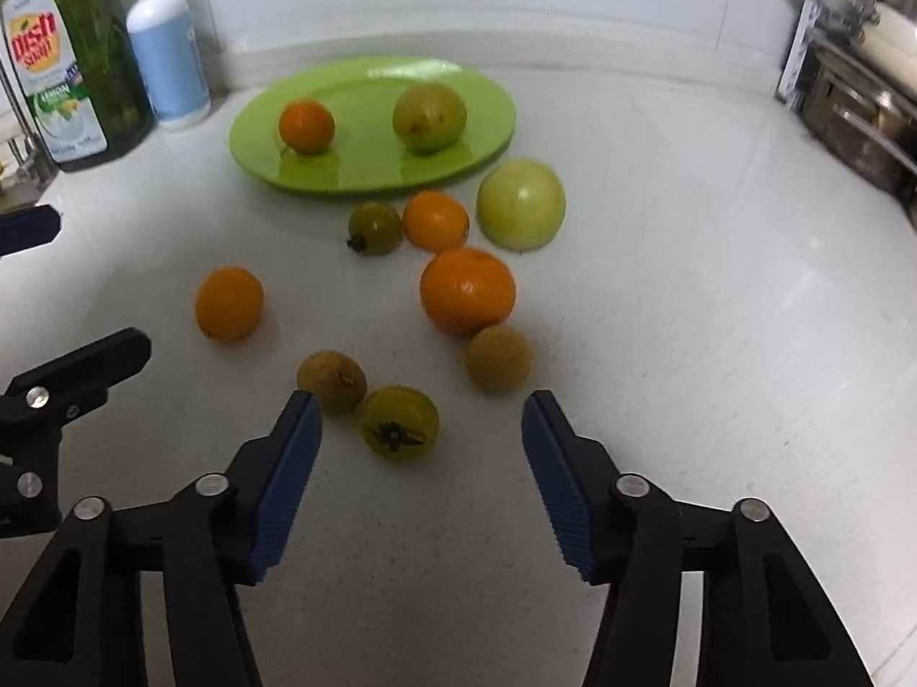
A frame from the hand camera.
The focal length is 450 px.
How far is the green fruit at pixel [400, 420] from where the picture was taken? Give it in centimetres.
Approximately 15.2 centimetres.
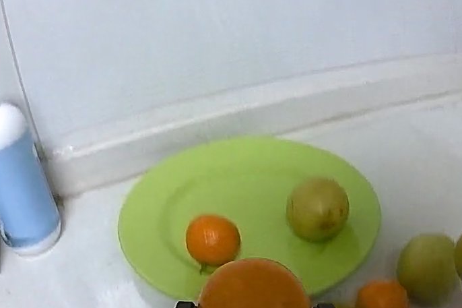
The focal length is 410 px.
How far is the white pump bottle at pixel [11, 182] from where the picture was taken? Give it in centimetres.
Approximately 28.9 centimetres.
